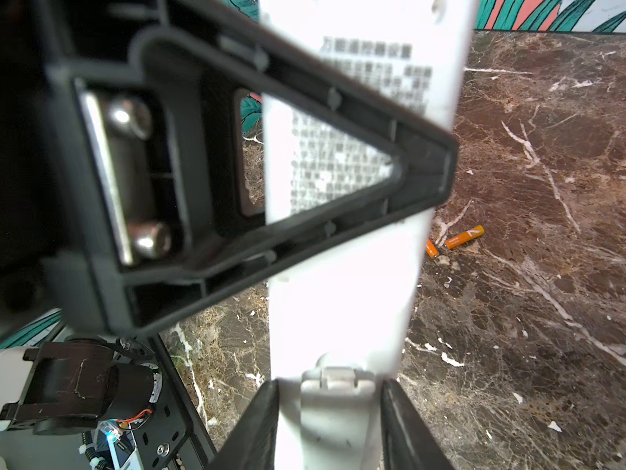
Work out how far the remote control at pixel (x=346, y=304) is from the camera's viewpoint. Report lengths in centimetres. about 8.1cm
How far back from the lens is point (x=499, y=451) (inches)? about 8.3in
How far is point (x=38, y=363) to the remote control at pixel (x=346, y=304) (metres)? about 0.360m
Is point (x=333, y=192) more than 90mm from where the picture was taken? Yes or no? no
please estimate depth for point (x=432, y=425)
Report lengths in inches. about 9.4in
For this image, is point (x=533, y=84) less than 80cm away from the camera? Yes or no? yes
